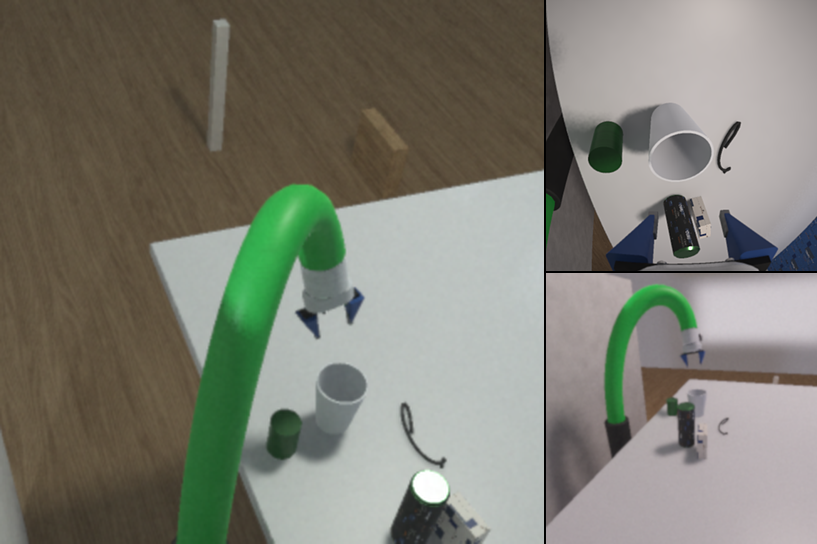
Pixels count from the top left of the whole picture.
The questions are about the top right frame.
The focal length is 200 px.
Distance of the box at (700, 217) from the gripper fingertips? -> 28.7 cm
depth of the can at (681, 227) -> 36.0 cm
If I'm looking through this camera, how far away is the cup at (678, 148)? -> 29.4 cm
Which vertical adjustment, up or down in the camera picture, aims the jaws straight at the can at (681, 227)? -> down
